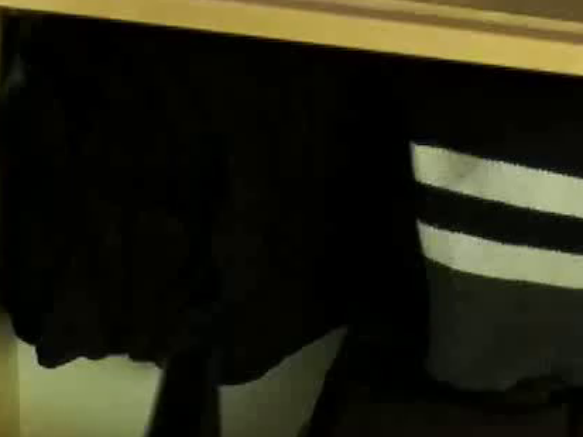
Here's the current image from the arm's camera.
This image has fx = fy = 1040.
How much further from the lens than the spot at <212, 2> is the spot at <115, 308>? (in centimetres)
12.4 centimeters
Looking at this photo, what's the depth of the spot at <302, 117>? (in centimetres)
70.4 centimeters
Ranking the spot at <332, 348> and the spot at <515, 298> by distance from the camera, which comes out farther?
the spot at <332, 348>
